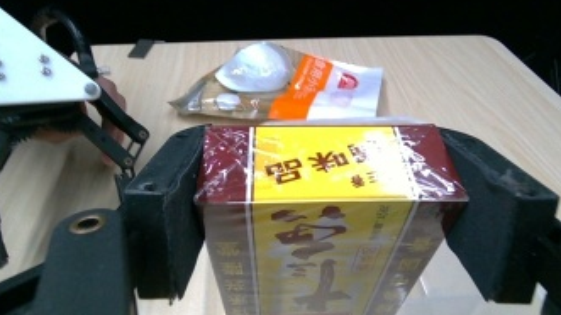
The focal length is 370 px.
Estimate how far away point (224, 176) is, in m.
0.080
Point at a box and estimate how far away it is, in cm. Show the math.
Location: (331, 202)
Edge pixels: (205, 226), (448, 226)
Span in the image = 448 - 205 = 243 px
True span ≈ 5.5 cm
Distance from the camera = focal length × true span / span in the image = 370 × 5.5 / 243 = 8.4 cm
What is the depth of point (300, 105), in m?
0.354
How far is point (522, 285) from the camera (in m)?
0.071
